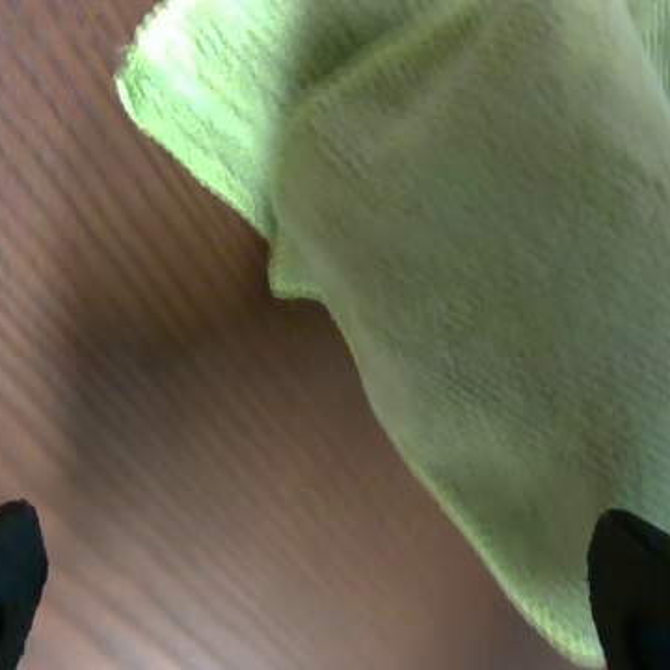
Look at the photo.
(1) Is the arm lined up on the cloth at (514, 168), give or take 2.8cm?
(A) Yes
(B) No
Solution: B
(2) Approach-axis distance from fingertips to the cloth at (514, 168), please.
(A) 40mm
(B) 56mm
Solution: A
